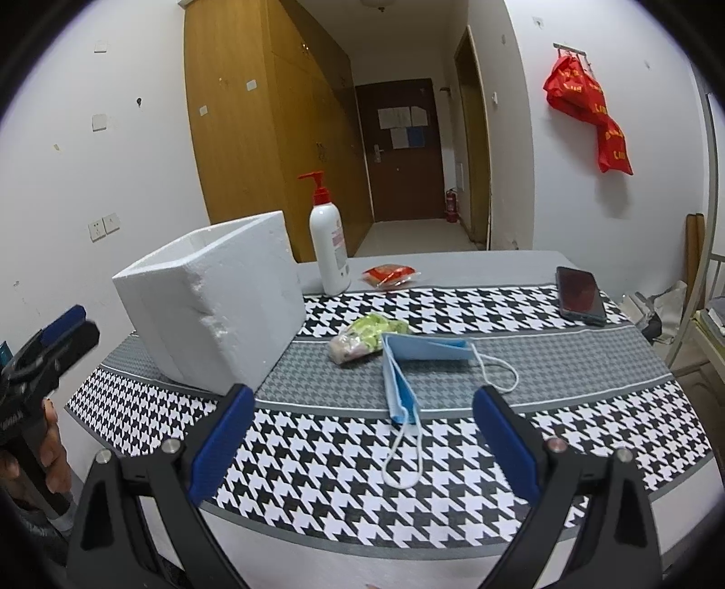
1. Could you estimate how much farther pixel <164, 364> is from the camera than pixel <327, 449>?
about 2.9 inches
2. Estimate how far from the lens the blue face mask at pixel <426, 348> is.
about 10.5 inches
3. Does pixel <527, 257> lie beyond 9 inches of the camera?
yes
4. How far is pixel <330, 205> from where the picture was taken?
about 15.9 inches
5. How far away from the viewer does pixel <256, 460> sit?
about 8.2 inches
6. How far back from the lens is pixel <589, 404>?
about 7.5 inches
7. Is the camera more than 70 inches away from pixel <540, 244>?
no
